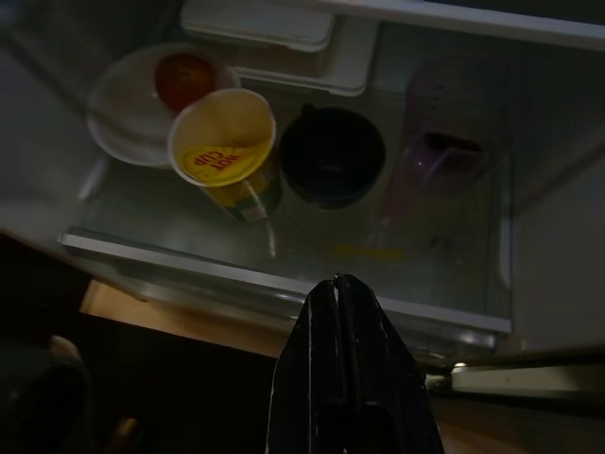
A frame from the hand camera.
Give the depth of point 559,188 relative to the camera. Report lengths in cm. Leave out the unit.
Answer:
27
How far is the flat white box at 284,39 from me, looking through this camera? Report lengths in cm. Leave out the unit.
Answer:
35
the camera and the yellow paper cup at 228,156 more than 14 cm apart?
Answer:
Yes
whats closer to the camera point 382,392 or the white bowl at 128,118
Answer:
point 382,392
